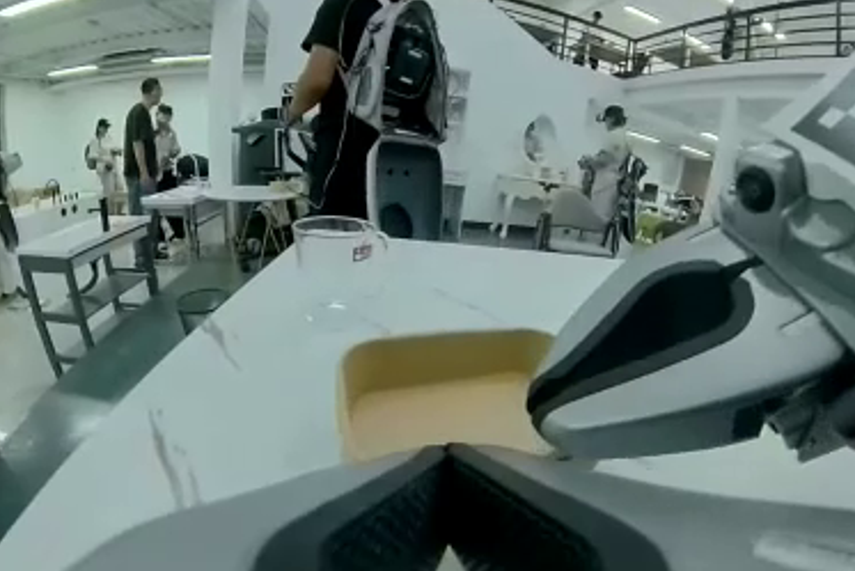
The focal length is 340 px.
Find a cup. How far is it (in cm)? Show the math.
Pixel: (342, 251)
Edge pixels: (303, 272), (385, 254)
Apparent size = √((385 − 303)² + (272 − 254)²) = 84 px
True size ≈ 8.1 cm
Depth = focal length × true size / apparent size = 340 × 8.1 / 84 = 32.8 cm
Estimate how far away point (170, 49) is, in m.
3.996
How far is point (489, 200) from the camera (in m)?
4.344
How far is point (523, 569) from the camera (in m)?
0.068
